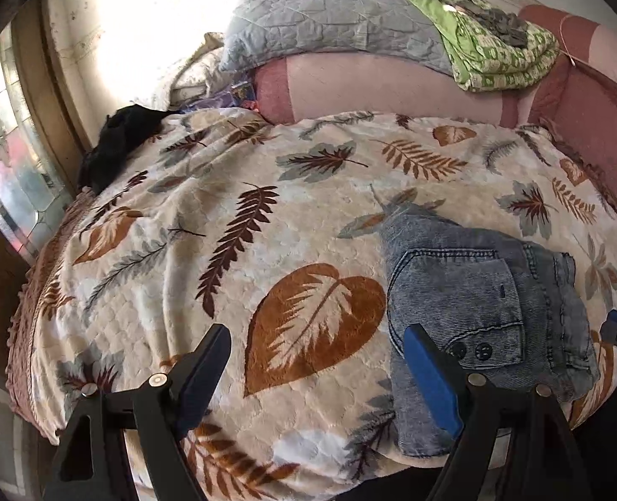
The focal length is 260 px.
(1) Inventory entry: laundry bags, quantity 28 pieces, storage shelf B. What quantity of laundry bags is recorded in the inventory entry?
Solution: The recorded quantity is 28 pieces.
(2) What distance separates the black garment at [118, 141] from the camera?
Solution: 51.3 cm
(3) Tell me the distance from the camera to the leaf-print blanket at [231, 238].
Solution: 32.5 cm
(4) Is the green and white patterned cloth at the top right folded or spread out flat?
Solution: Folded or bundled up.
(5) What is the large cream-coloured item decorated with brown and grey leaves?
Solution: It is a quilted blanket or bedspread.
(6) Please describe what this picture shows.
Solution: A two-armed gripper setup faces a surface covered by a leaf-patterned blanket, with a denim item lying on it and bedding and cloths piled along the back.
